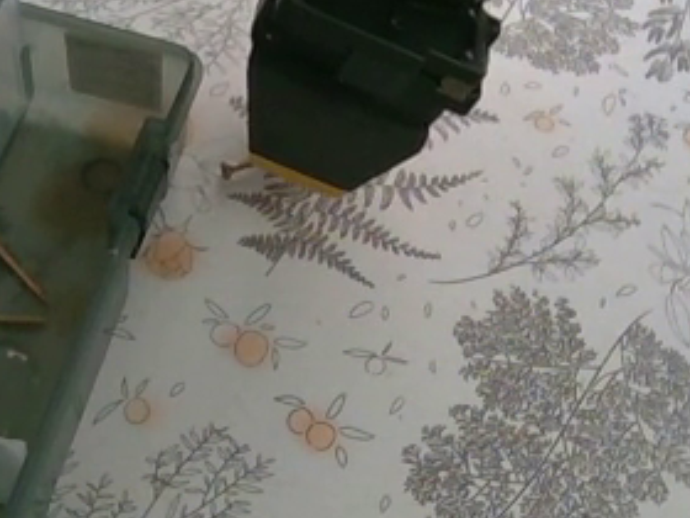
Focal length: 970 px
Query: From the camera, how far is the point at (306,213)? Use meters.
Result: ~0.353 meters
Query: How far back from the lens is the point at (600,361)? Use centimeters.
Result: ~34.4 centimeters
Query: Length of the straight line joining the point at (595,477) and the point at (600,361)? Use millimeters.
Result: ~42 millimeters
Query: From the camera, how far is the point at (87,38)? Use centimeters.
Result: ~32.4 centimeters
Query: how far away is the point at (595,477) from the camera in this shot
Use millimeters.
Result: ~321 millimeters
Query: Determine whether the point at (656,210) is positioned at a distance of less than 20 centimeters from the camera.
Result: no
